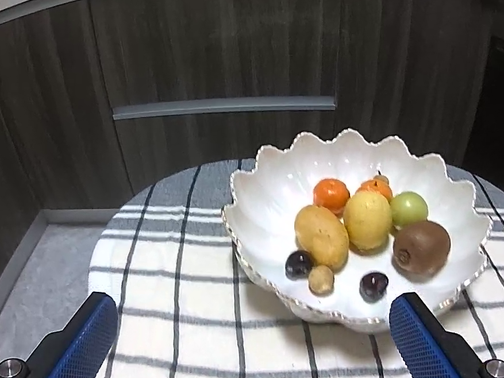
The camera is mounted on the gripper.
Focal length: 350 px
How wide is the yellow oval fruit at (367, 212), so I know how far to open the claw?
2.0 inches.
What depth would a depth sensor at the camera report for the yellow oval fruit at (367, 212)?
13.7 inches.
